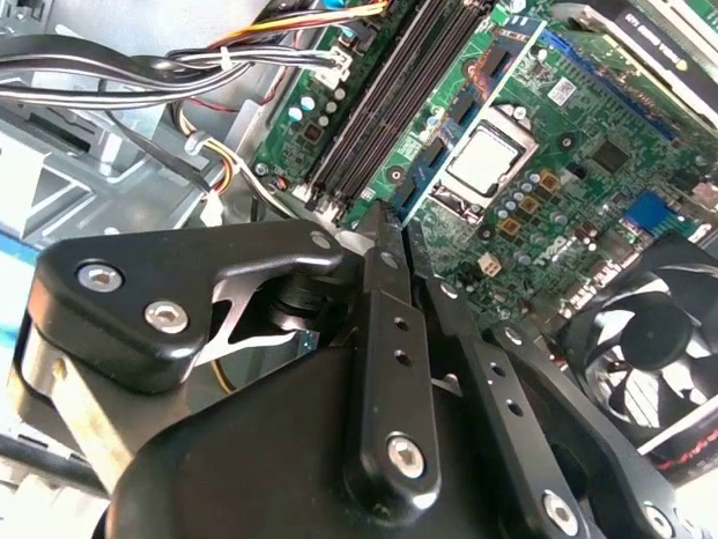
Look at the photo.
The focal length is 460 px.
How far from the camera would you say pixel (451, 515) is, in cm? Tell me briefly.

Maybe 6.8 centimeters.

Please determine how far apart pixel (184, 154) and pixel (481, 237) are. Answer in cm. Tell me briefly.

I get 19.7 centimeters.

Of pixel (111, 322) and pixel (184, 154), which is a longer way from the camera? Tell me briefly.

Pixel (184, 154) sits farther back.

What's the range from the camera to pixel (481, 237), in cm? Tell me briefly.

31.2 centimeters, roughly.

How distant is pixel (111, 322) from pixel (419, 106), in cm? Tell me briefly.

23.3 centimeters

